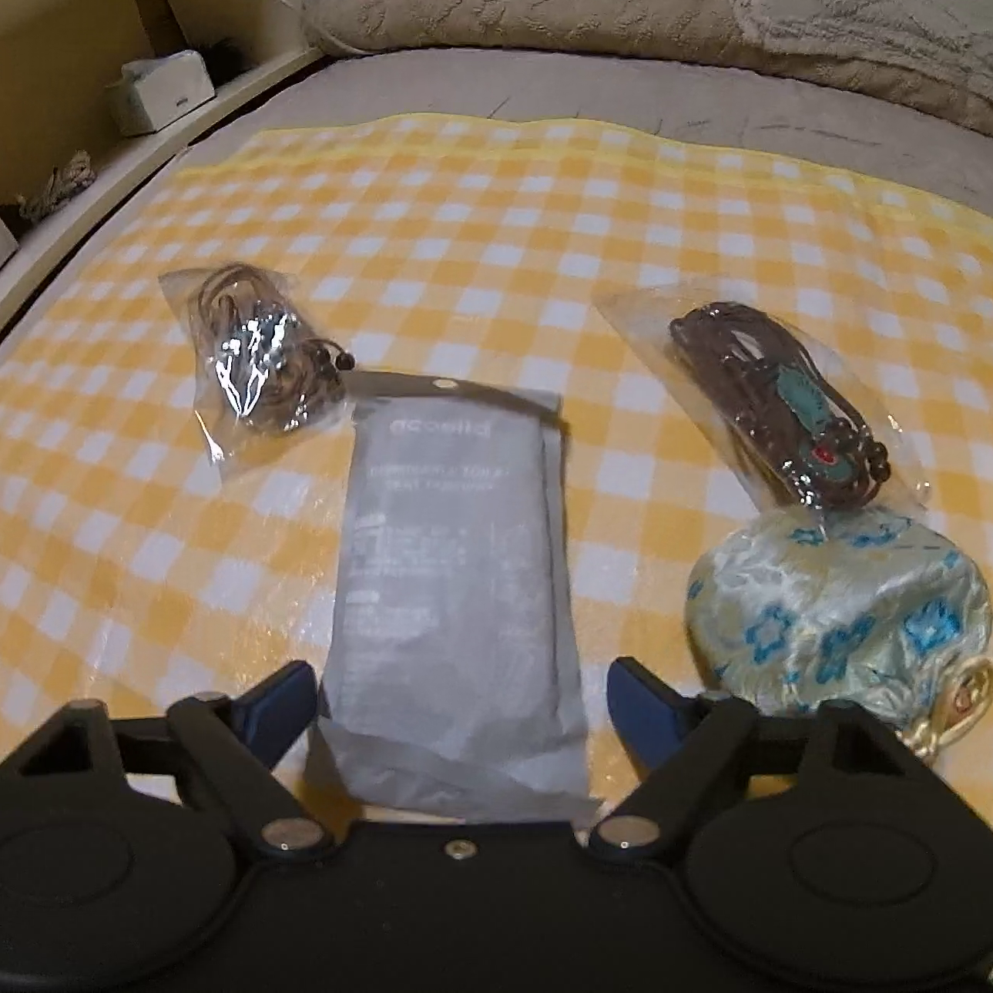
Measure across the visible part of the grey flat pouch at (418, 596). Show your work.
Real span ≈ 6.8 cm
Edges: (336, 591), (570, 606)
Span in pixels = √((570 - 336)² + (606 - 591)²) = 234 px
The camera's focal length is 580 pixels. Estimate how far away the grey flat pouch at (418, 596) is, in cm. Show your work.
Depth = focal length · real span / span in pixels = 580 · 6.8 / 234 = 16.9 cm
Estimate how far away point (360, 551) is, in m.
0.166
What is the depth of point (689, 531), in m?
0.178
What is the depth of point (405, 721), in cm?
14.3
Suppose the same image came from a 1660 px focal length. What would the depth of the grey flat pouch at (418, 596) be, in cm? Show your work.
Depth = focal length · real span / span in pixels = 1660 · 6.8 / 234 = 48.2 cm
